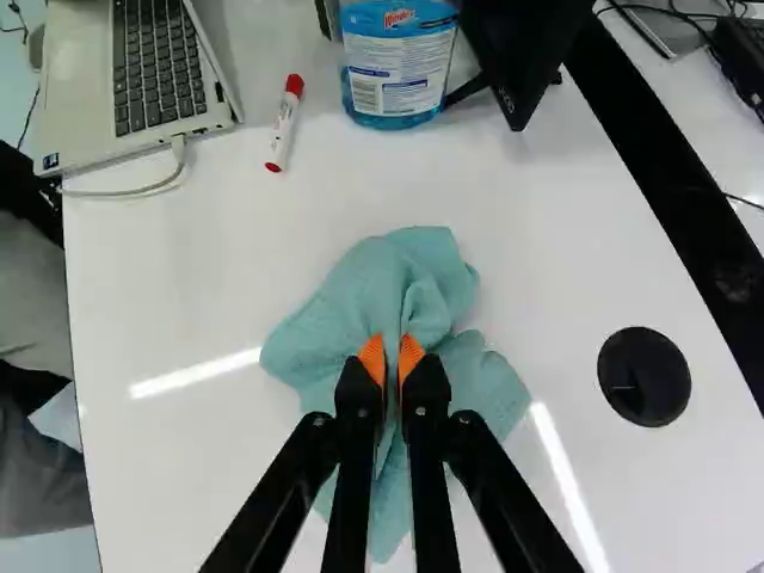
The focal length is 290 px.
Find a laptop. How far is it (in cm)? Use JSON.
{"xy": [131, 80], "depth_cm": 30.5}
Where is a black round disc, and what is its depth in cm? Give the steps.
Pixel: (642, 373)
Opposite edges: (607, 340), (681, 413)
Apparent span = √((681 - 607)² + (413 - 340)²) = 104 px
Physical span ≈ 9.1 cm
Distance = focal length × physical span / apparent span = 290 × 9.1 / 104 = 25.4 cm
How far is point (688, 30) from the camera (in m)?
0.348
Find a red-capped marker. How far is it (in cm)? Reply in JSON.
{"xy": [293, 92], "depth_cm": 31.4}
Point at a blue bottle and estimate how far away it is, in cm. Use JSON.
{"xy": [399, 41], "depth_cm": 22.9}
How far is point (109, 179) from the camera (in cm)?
29.2
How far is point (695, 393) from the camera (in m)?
0.260
